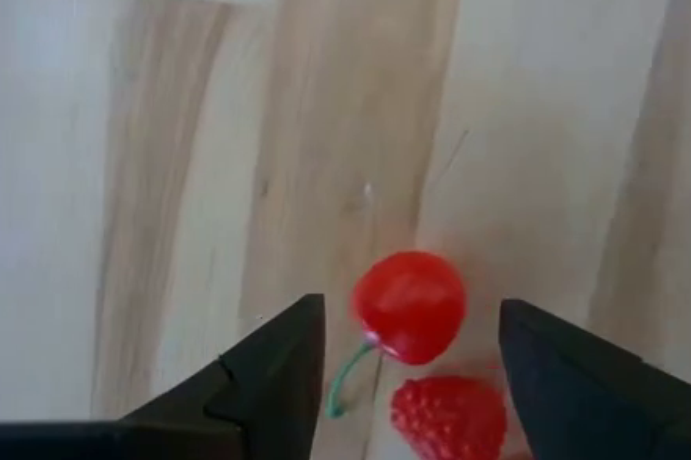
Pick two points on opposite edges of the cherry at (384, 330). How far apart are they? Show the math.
Real size ≈ 2.1 cm
Opposite edges: (356, 284), (404, 362)
Size in pixels = √((404 − 356)² + (362 − 284)²) = 92 px
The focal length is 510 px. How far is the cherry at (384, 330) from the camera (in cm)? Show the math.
Depth = focal length × real size ÷ size in pixels = 510 × 2.1 ÷ 92 = 11.6 cm
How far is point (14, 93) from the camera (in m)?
0.139
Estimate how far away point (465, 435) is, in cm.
11.6
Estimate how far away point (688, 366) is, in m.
0.120
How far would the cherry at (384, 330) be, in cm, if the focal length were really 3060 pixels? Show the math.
Depth = focal length × real size ÷ size in pixels = 3060 × 2.1 ÷ 92 = 69.8 cm
